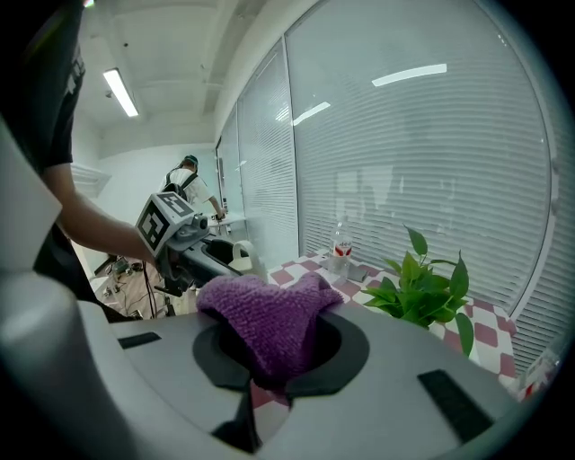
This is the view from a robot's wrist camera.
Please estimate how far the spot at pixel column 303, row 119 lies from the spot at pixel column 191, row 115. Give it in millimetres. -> 3147 mm.
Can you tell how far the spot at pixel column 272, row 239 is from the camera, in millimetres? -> 1221 mm.
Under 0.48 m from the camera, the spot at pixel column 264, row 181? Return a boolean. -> False
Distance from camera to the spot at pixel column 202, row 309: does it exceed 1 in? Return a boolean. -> True
